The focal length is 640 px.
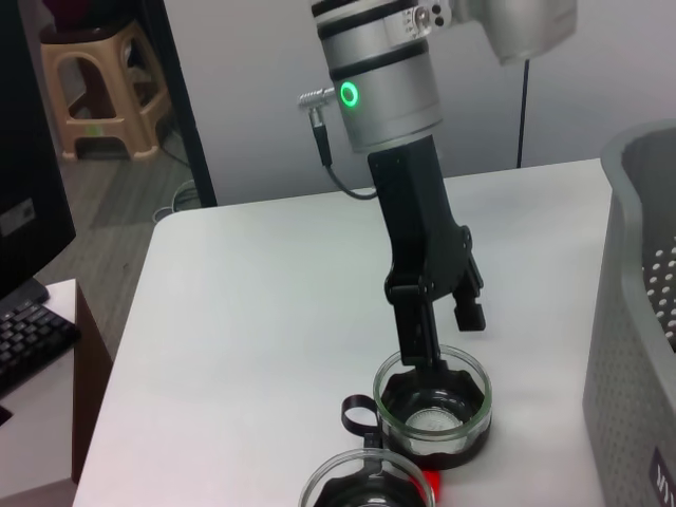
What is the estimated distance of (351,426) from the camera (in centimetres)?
43.7

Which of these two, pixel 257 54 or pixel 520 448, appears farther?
pixel 257 54

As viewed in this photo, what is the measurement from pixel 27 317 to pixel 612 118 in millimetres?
779

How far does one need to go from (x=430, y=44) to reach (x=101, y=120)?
6.246ft

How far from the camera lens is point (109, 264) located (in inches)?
73.79

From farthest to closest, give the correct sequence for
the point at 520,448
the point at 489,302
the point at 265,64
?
the point at 265,64, the point at 489,302, the point at 520,448

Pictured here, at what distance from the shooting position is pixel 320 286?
22.43 inches

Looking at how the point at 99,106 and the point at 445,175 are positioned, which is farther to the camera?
the point at 99,106

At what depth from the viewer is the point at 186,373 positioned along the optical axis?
50.6cm

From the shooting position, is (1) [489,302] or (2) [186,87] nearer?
(1) [489,302]

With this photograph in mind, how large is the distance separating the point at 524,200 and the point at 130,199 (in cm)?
176.7

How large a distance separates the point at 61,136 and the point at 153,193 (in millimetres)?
494

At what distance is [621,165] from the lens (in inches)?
13.93

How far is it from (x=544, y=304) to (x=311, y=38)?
38.7cm

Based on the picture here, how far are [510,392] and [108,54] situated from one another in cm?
212.6

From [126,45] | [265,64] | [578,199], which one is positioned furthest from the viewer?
[126,45]

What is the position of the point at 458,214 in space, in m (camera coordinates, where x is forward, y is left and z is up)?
(0.630, -0.113, 0.042)

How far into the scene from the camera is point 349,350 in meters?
0.506

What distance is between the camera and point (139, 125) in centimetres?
233.9

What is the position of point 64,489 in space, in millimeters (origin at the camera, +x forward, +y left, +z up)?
(694, 300, -249)

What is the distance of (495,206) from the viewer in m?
0.632

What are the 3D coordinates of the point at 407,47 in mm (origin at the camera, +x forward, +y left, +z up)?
(327, -32, 107)

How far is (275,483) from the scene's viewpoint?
1.381ft
